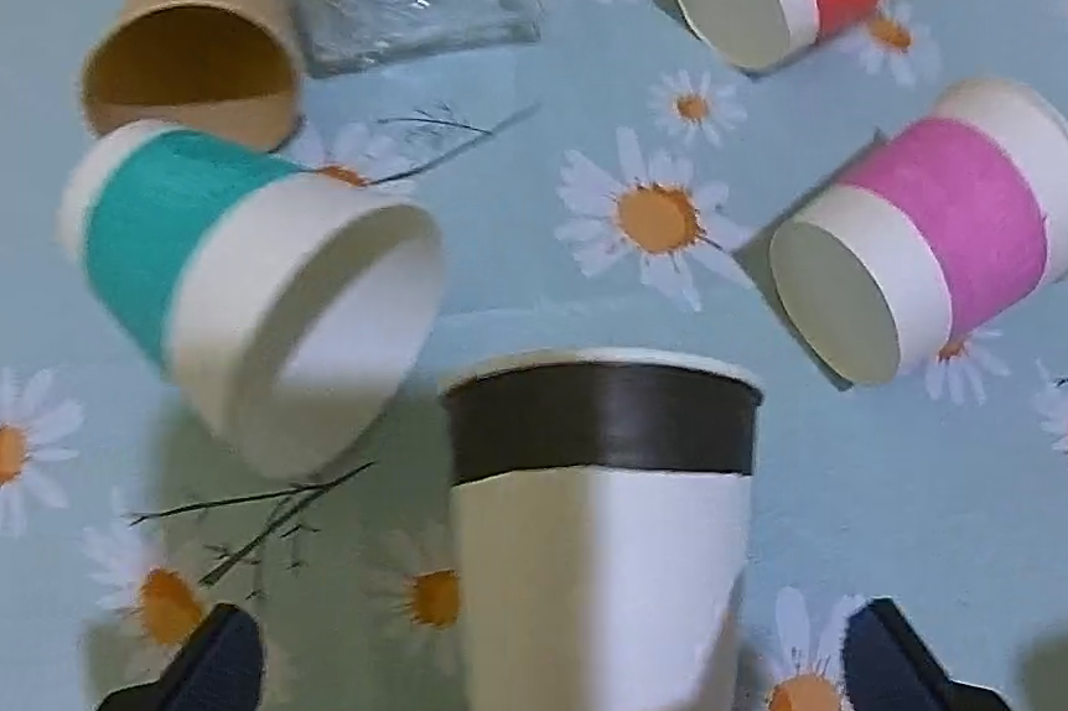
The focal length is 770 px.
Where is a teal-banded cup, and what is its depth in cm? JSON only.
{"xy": [284, 292], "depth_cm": 14.4}
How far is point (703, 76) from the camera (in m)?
0.26
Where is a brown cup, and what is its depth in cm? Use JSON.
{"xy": [201, 51], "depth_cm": 20.4}
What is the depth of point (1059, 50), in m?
0.31
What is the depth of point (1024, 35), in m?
0.31
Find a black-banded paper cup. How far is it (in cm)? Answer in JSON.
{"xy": [601, 471], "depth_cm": 13.8}
